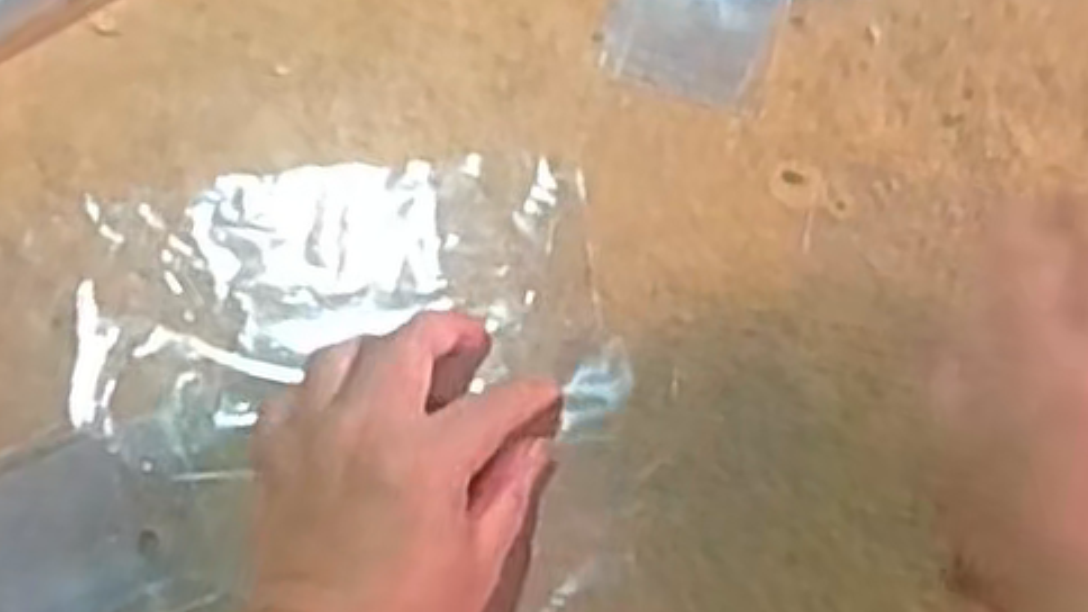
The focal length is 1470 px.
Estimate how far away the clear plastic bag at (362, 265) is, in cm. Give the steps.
Edge pixels: (67, 416), (626, 360)
Physical span ≈ 20.4 cm
Span in pixels = sqrt((626 - 67)^2 + (416 - 360)^2) = 562 px
Depth = focal length * physical span / span in pixels = 1470 * 20.4 / 562 = 53.4 cm
